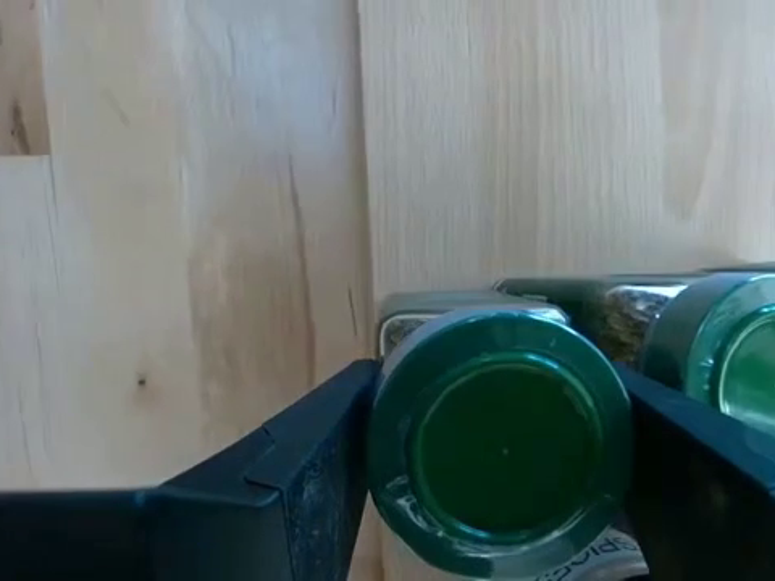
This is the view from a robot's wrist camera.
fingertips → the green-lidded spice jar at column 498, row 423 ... 2.6 centimeters
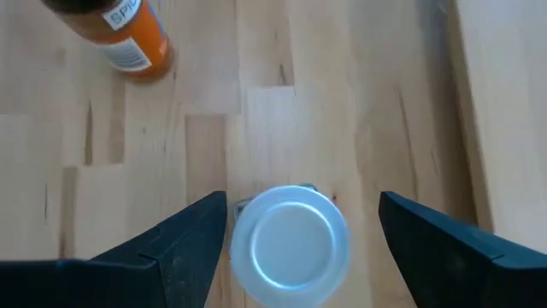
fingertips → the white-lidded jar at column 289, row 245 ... 1.9 centimeters
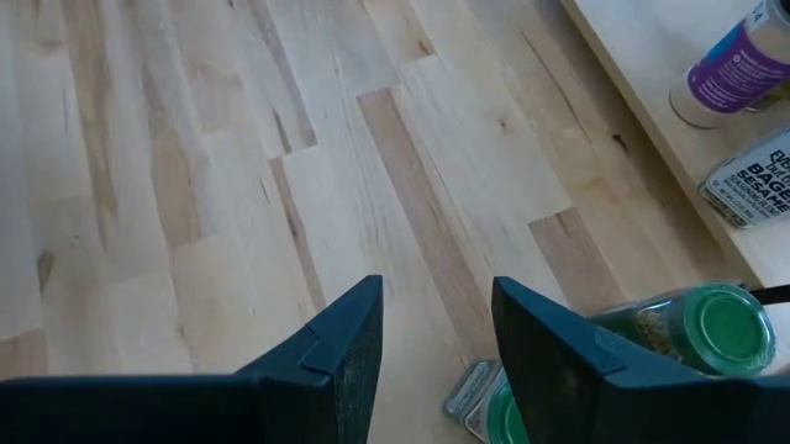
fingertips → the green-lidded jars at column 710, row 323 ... 16.2 centimeters
